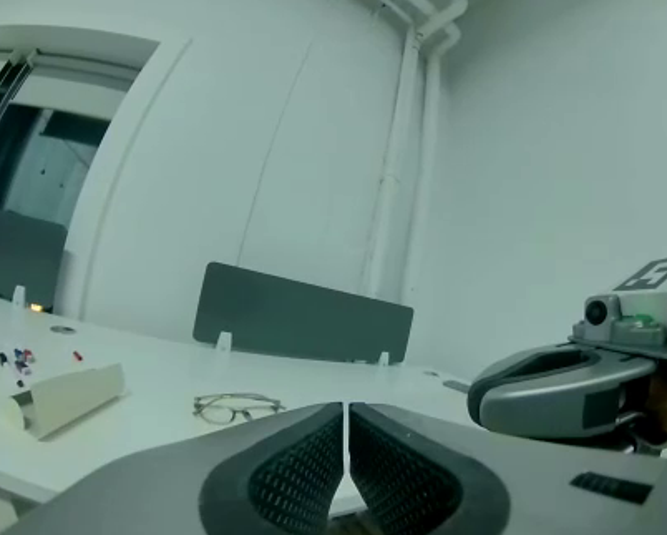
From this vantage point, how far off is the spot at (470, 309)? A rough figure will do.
102 cm or so.
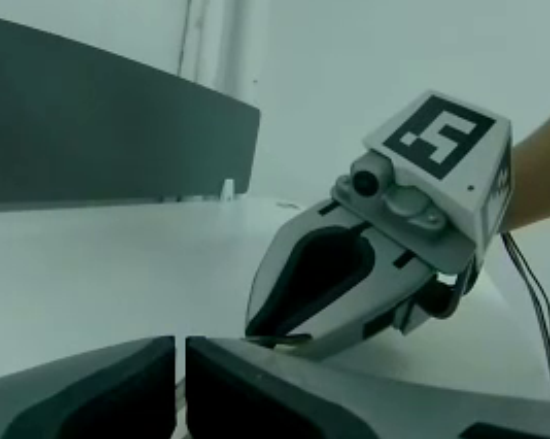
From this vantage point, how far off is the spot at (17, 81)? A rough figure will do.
28 cm or so.
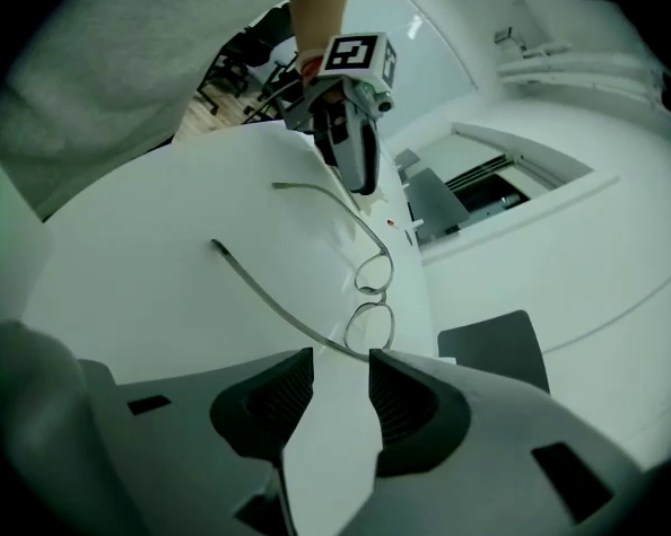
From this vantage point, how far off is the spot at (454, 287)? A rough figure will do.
58 cm or so.
